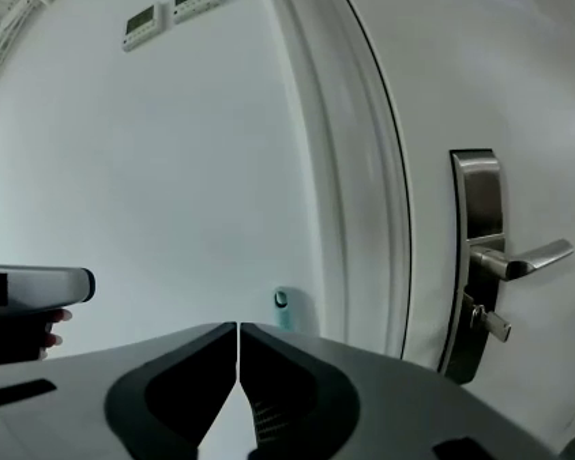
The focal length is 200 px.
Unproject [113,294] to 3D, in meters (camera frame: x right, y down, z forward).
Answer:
(-0.321, 0.132, 0.295)

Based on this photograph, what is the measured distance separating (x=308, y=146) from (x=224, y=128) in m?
0.118

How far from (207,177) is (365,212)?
0.647 feet

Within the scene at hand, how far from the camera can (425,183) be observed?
0.735ft

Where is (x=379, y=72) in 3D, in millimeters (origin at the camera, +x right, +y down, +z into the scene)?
(120, -184, 207)

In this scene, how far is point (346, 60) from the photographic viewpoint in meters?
0.199

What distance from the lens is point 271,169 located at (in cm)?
24.2

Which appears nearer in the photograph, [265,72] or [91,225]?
[265,72]

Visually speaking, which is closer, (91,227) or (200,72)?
(200,72)

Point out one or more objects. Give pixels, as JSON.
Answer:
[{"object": "metal lever handle", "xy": [495, 260]}]

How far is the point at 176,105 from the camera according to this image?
239 mm

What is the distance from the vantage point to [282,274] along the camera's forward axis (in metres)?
0.259

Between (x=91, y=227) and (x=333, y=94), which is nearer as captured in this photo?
(x=333, y=94)

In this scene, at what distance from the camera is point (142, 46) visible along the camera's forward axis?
22.6cm

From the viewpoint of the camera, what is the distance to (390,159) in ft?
0.715

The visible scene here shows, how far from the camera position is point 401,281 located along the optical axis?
237 millimetres

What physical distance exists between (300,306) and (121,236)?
307 millimetres

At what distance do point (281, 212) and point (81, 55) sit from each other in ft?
2.041
